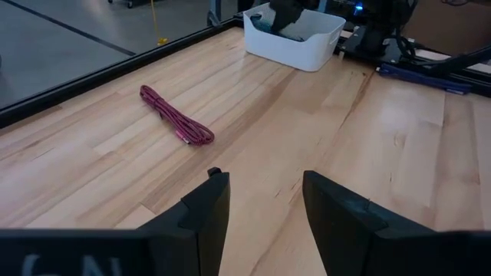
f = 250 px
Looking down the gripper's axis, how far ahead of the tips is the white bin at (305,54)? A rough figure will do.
0.42 meters

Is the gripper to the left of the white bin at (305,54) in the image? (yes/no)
yes

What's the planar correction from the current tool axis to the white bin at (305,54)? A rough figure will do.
right: 0.10 meters; up: 0.05 meters

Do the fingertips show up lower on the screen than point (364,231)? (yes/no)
no

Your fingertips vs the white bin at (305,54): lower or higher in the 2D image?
lower

